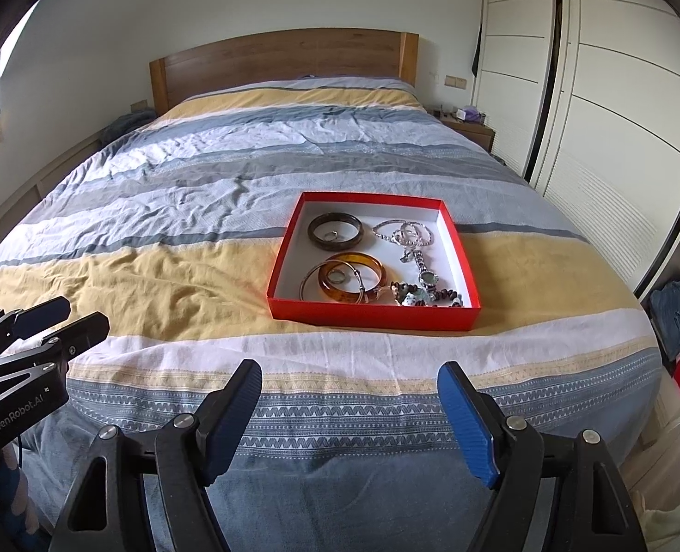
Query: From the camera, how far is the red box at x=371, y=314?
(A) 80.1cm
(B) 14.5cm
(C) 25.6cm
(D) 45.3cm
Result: C
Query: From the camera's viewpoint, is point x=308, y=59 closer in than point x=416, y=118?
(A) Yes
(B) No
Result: B
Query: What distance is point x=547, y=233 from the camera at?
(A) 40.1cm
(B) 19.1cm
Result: A
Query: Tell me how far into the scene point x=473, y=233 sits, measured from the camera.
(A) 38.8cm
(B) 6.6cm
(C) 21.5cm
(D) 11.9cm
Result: A
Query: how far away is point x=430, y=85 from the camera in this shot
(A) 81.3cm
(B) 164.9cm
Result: B
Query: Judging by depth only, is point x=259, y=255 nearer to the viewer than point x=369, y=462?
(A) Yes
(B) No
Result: B
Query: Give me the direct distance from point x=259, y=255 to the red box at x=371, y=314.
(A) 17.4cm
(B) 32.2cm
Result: A
